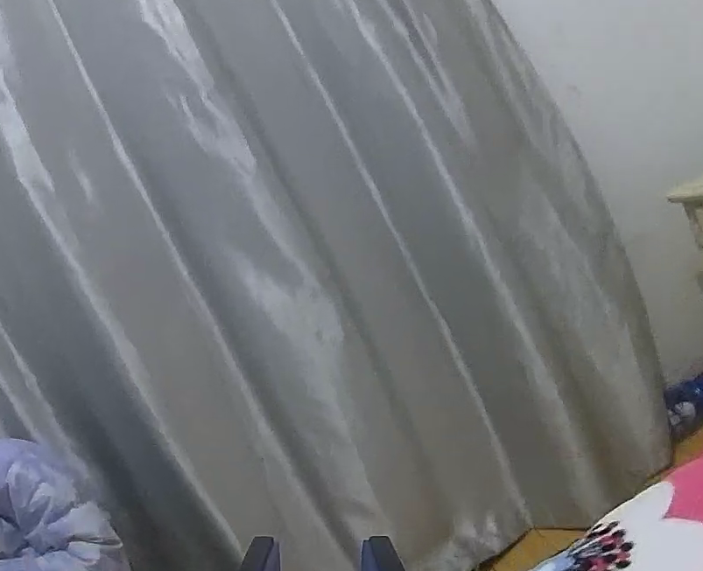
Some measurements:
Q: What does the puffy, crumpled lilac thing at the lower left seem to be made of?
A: It seems to be made of soft, thin fabric or perhaps plastic.
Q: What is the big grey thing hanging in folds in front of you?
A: A curtain
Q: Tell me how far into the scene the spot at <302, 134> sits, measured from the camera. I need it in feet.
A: 4.0 ft
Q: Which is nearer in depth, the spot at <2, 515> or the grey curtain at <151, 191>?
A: the spot at <2, 515>
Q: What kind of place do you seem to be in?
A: A room in a home
